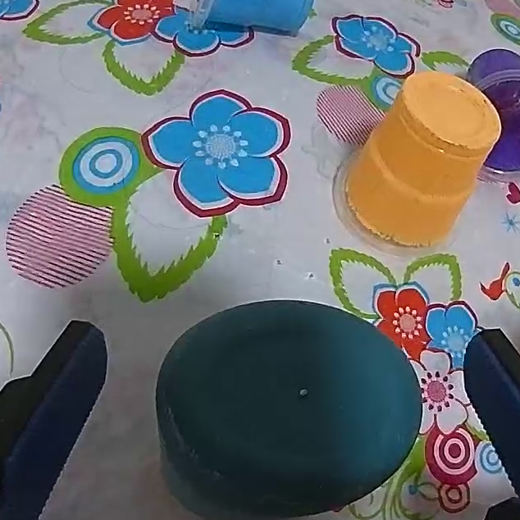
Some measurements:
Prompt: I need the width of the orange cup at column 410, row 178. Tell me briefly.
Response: Just about 0.057 metres.

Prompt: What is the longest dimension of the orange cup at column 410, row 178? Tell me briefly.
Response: Estimated 0.092 metres.

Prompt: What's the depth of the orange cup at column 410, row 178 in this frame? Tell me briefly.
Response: 0.236 metres, roughly.

